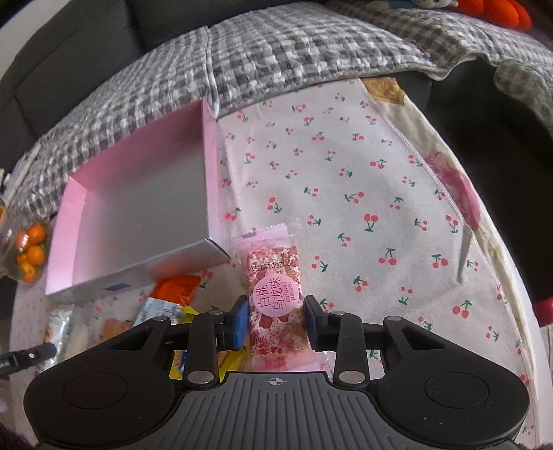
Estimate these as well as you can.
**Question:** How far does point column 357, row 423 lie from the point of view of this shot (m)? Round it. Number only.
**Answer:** 0.04

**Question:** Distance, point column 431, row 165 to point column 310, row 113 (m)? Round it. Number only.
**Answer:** 0.16

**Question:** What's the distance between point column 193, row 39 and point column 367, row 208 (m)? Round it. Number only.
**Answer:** 0.61

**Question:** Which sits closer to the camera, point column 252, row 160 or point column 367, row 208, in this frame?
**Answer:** point column 367, row 208

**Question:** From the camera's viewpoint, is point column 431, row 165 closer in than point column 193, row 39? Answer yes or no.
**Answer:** Yes

